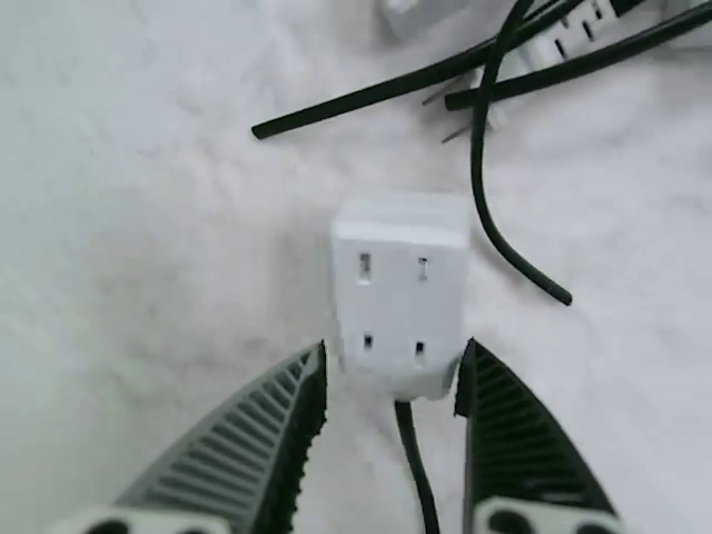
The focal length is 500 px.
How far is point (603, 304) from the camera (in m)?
0.16
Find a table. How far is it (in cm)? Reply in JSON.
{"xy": [134, 167], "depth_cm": 19.1}
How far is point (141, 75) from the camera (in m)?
0.18
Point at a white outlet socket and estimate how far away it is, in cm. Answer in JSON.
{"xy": [398, 289], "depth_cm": 11.2}
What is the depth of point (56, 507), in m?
0.25
